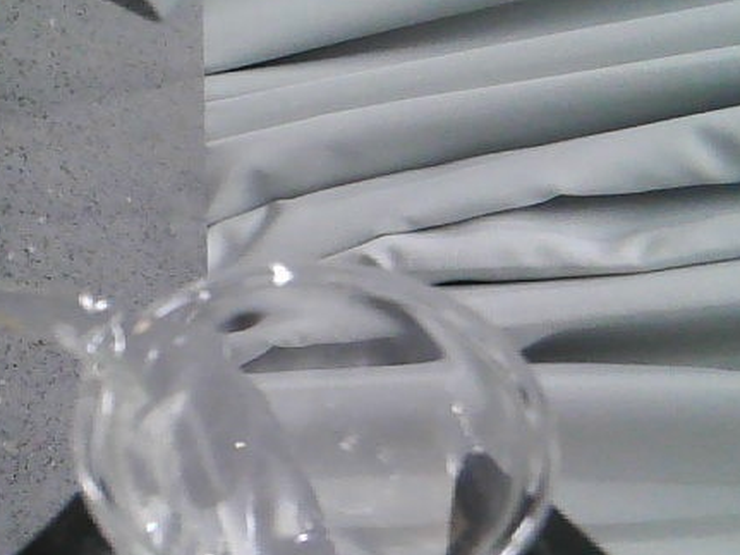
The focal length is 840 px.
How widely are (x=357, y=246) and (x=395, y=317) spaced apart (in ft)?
1.46

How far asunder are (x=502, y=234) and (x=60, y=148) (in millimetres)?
275

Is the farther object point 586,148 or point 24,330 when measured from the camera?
point 586,148

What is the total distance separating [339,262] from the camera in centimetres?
57.1

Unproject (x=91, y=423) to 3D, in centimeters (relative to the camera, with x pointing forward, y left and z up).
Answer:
(8.9, 3.0, -1.6)

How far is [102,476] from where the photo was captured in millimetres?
92

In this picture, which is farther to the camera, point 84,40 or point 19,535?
point 84,40

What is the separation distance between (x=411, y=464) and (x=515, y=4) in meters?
0.56

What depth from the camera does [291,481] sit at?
0.10 m

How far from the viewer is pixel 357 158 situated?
23.77 inches

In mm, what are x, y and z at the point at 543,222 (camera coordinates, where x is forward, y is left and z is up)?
(552, -111, 35)

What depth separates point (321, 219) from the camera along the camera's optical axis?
0.59 meters

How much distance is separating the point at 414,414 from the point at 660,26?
50.7cm

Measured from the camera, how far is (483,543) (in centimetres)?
10.3

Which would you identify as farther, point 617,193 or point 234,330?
point 617,193

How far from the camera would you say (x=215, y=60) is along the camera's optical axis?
0.65m

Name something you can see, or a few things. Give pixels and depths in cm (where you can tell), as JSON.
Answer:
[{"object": "curtain", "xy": [531, 121], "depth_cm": 57.0}, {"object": "tipped glass beaker", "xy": [316, 481]}]

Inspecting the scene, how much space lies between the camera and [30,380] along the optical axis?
40.0cm
